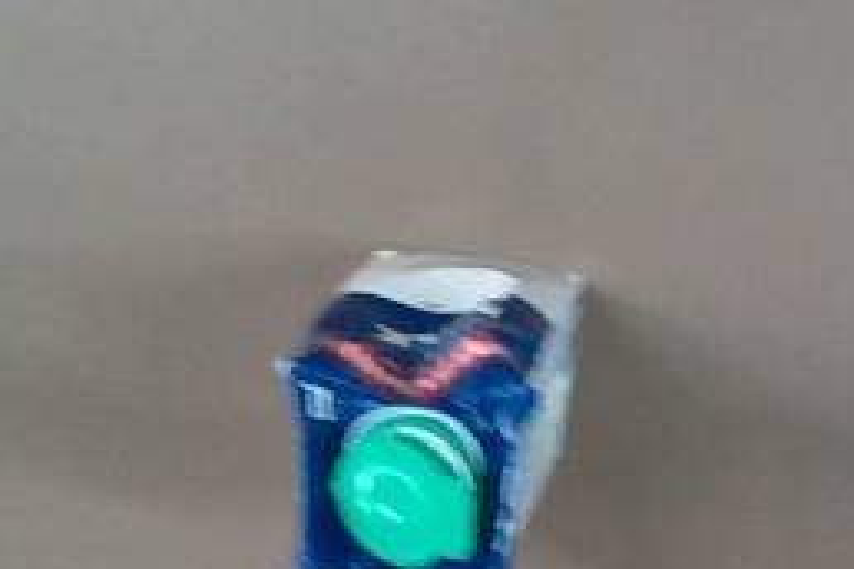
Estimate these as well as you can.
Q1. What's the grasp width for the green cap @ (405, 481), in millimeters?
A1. 34

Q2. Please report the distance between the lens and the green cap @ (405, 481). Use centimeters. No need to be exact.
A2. 28

